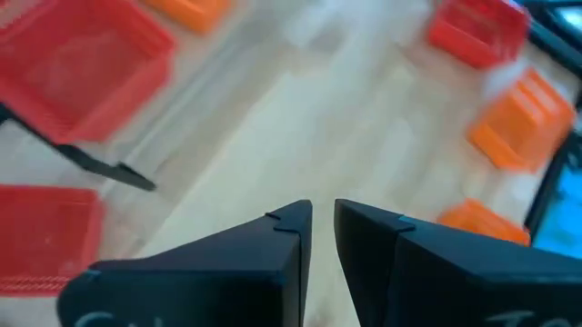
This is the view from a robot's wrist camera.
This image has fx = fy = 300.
**Question:** Does a 0.3 metres opening suffice to grasp the orange basket at (518, 133) across its width? Yes or no?
**Answer:** yes

**Question:** i need the depth for the orange basket at (518, 133)
In m, please. No need to be exact.
**Answer:** 0.53 metres

**Question:** What distance separates the red basket at (51, 216) from the camera (m)? No need to be exact.
**Answer:** 0.35 metres

**Question:** I need the actual distance from the orange basket at (518, 133) to the red basket at (51, 216), not the on-screen one. In m, please. No need to be exact.
**Answer:** 0.74 metres

